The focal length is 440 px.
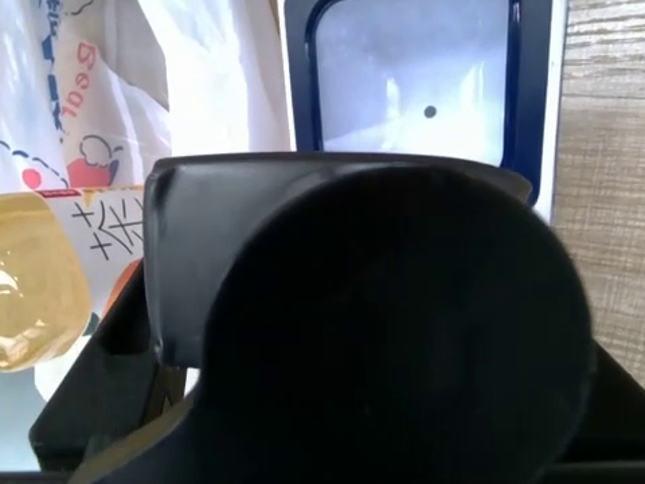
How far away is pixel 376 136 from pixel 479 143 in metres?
0.039

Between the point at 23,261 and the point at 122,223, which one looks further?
the point at 122,223

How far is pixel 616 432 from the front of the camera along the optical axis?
7.2 cm

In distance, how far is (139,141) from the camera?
280 millimetres

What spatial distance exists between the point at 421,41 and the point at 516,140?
53 mm

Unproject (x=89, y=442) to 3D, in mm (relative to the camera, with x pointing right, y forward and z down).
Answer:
(-34, 61, 30)

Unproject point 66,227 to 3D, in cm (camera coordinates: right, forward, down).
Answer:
(-9.3, 15.0, -0.5)

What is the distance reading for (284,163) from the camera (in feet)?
0.215

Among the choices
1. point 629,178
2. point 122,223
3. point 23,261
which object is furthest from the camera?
point 629,178

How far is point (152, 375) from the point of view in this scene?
73 millimetres

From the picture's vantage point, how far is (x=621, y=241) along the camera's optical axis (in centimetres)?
20.5

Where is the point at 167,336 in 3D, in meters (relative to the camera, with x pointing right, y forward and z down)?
(-0.025, 0.068, 0.015)

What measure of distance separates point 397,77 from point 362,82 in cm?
1.4

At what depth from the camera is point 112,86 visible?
0.280m

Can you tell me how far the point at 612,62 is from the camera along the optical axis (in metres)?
0.198

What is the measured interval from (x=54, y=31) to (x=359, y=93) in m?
0.209

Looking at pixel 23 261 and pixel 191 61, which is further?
pixel 191 61

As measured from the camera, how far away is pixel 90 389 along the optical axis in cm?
7.0

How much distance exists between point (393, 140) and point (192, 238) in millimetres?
130

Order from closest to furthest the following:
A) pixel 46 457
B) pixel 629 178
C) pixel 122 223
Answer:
pixel 46 457 → pixel 122 223 → pixel 629 178

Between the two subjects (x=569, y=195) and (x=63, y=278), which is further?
(x=569, y=195)

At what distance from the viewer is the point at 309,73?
0.168m
